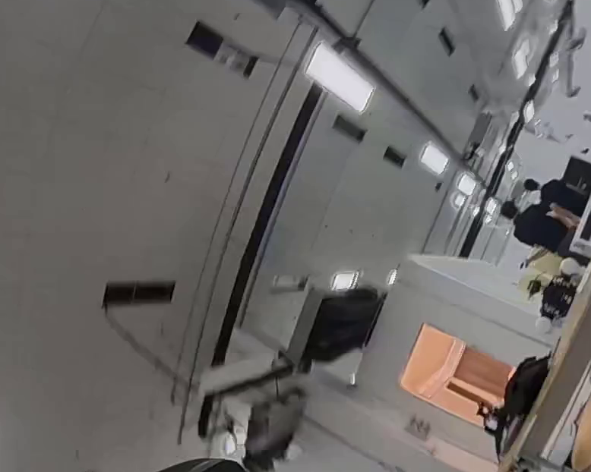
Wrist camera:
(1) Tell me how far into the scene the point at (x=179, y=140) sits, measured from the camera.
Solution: about 538.9 cm
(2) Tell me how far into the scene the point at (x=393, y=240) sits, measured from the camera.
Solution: about 991.0 cm
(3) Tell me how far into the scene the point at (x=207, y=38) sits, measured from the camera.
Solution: about 503.9 cm
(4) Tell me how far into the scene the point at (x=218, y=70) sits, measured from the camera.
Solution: about 534.7 cm
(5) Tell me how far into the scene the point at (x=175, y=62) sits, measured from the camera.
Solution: about 488.8 cm
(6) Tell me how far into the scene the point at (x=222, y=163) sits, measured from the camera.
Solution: about 601.0 cm
